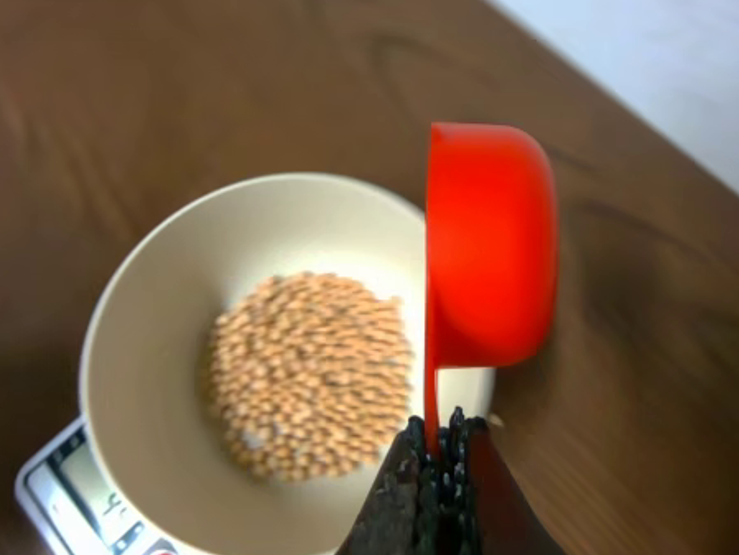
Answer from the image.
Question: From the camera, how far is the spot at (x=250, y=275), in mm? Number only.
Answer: 298

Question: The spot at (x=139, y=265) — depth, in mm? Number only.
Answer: 248

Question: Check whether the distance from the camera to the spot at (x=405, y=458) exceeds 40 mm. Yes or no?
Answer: Yes.

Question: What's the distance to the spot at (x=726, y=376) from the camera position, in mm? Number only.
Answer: 319

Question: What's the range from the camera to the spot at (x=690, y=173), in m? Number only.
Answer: 0.374

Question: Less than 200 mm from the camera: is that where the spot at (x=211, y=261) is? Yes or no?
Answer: No.

